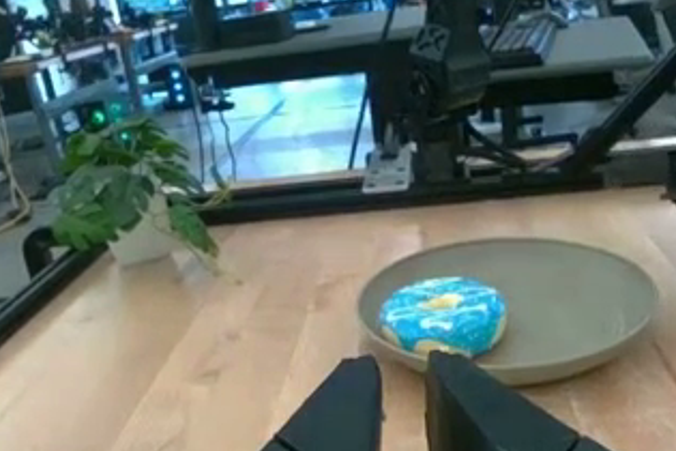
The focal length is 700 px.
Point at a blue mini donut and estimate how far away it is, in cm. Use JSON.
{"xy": [445, 314], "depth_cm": 44.1}
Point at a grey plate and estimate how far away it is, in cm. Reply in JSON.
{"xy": [578, 293], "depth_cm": 48.9}
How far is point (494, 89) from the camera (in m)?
1.17
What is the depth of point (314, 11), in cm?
139.8
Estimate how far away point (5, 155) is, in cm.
373.0
